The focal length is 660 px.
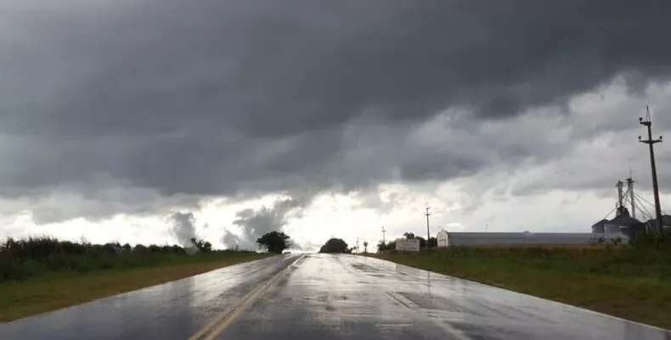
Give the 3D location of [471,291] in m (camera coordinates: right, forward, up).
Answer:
(5.38, 26.00, -4.79)

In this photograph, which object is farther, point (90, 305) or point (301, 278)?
point (301, 278)

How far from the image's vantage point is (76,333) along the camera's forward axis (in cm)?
1302

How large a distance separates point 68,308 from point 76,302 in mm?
2295

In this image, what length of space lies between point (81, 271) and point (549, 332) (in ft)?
116

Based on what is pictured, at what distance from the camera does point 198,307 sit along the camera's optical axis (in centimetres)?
1838

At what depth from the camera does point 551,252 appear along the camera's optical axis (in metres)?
64.4

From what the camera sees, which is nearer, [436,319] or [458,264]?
[436,319]

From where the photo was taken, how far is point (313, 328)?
13.6m

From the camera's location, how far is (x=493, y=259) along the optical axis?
5747 cm

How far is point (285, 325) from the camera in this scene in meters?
14.2

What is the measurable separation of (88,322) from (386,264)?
151ft

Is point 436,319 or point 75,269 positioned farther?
point 75,269

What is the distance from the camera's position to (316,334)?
41.7 ft

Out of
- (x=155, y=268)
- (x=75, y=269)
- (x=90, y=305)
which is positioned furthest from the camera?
(x=155, y=268)

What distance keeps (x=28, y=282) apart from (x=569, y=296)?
24147 millimetres

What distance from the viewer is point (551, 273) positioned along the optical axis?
36.6 meters

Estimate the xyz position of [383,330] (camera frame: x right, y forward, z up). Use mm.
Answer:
(981, 13469, -3282)

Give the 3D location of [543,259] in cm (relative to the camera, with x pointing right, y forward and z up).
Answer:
(1676, 5316, -720)

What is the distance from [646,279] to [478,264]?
23176 millimetres

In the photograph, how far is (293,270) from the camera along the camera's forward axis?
45469 mm

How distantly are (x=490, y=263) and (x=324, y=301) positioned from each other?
111ft

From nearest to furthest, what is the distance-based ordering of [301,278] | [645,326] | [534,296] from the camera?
[645,326] < [534,296] < [301,278]
